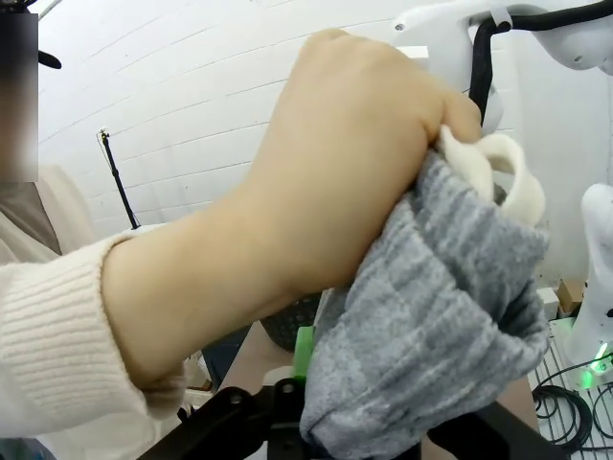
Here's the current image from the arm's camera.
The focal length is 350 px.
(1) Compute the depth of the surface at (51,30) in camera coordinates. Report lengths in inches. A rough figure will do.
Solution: Looks like 66 in.
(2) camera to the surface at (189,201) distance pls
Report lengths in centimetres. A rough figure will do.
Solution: Around 204 cm.
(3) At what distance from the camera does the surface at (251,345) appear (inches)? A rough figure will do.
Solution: I'd estimate 29 in.
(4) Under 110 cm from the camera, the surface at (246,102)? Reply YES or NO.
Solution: NO
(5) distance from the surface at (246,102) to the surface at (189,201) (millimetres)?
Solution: Estimated: 720 mm.
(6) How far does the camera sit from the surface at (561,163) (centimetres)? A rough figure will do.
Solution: Maybe 139 cm.
